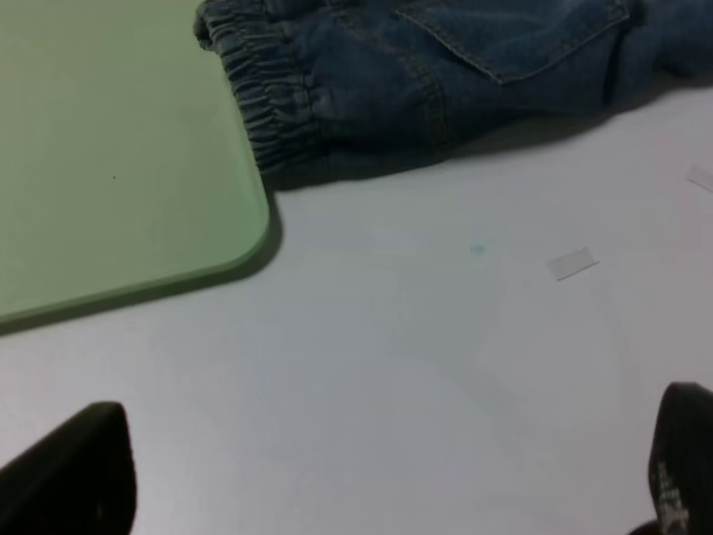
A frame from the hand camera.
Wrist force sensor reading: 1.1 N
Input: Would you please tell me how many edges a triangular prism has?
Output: Nine edges.
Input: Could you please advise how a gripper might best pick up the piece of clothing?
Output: Pinch a fold gently, then lift slowly.
Input: The shorts at <452, 69> to the tray at <102, 165>, how far?
Output: 7.3 inches
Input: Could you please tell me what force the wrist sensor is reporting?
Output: The wrist sensor is reporting a force of 1.1 N.
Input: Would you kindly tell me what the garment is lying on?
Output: The garment is lying on a white surface, like a tabletop.
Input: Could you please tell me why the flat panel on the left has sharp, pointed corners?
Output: Its visible corner is actually rounded.
